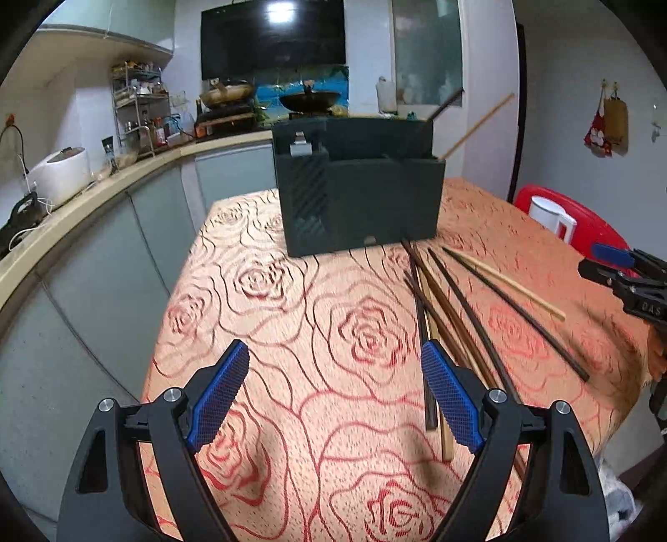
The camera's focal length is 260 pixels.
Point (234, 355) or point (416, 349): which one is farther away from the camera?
point (416, 349)
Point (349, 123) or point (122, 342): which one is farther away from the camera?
point (122, 342)
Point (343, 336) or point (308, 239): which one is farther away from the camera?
point (308, 239)
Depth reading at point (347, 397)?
0.169 m
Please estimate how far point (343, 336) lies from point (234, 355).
0.126 m
